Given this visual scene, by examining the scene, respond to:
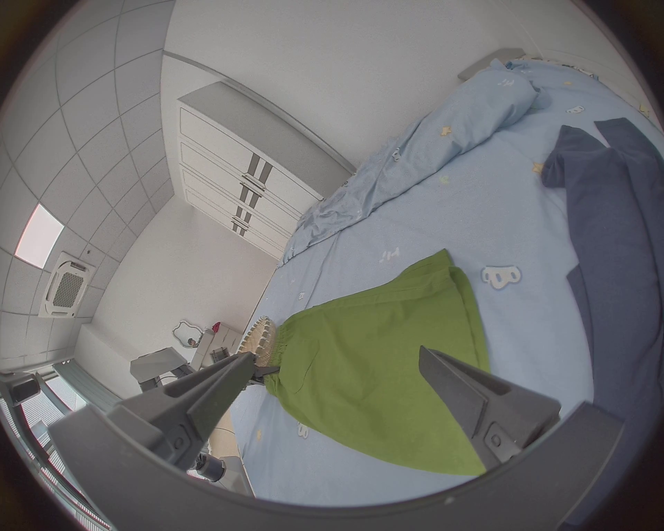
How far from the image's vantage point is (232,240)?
3158 millimetres

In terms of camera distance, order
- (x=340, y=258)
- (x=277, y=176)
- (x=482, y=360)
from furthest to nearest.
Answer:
(x=277, y=176) > (x=340, y=258) > (x=482, y=360)

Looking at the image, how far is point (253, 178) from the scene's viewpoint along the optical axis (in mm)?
1378

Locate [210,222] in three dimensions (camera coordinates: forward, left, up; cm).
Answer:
(302.6, 233.3, 85.1)

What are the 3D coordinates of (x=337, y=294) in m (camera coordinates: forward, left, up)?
(0.472, -0.015, -0.075)

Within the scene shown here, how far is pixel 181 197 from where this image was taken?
292.8 centimetres

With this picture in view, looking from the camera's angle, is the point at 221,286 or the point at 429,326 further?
the point at 221,286

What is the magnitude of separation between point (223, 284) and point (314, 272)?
10.032 feet

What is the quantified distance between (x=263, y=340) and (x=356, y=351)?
1.238ft

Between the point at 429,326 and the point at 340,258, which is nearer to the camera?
the point at 429,326

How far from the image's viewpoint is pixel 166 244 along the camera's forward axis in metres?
2.67

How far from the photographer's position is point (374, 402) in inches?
7.91

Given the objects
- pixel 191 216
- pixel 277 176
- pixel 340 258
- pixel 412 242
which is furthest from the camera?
pixel 191 216

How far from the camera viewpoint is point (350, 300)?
0.34 metres

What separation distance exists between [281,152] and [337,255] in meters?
1.11

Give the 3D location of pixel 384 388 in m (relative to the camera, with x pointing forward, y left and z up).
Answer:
(0.208, -0.071, -0.163)

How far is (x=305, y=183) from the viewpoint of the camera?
127.9cm

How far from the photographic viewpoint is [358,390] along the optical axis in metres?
0.23

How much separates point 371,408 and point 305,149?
1682 mm

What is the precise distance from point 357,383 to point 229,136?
1.62 m

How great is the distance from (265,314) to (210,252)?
2.82 m

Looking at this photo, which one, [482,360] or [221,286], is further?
[221,286]

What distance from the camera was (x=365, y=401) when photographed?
0.687 feet
